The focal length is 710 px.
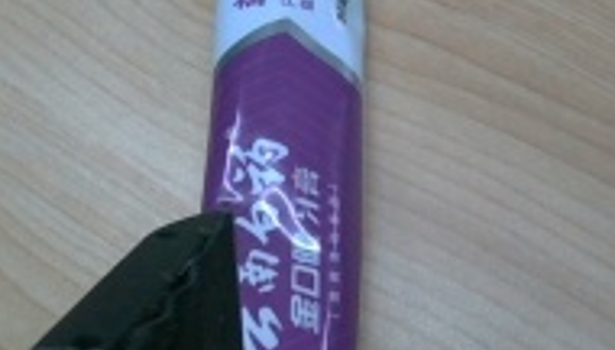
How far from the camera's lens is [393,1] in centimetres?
19.6

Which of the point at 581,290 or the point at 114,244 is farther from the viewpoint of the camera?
the point at 114,244

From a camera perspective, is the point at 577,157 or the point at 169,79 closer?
the point at 577,157

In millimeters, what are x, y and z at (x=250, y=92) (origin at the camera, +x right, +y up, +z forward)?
(-12, 18, 164)

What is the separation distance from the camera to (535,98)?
0.177 metres

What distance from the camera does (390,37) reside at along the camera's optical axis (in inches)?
7.53

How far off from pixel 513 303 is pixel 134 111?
0.107 meters

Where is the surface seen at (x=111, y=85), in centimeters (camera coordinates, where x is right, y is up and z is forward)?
(-5.0, 2.3, 19.6)

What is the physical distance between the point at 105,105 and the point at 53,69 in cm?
1.9

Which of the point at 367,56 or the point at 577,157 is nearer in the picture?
the point at 577,157

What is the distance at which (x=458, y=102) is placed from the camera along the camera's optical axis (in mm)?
180

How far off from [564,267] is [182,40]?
0.117 meters

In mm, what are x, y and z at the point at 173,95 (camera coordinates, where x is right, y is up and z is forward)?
(-34, 20, 192)

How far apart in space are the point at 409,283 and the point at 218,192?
0.048 m

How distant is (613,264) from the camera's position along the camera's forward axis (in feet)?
0.512

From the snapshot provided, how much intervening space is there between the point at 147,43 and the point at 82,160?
0.121 feet

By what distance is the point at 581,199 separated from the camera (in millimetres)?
164

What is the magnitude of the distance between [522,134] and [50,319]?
0.396 feet

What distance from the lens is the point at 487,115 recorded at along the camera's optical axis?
17.7 centimetres

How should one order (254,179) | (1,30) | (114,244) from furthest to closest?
(1,30) > (114,244) > (254,179)

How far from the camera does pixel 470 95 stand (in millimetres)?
180

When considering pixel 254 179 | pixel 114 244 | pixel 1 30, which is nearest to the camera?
pixel 254 179

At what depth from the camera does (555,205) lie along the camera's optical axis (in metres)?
0.164
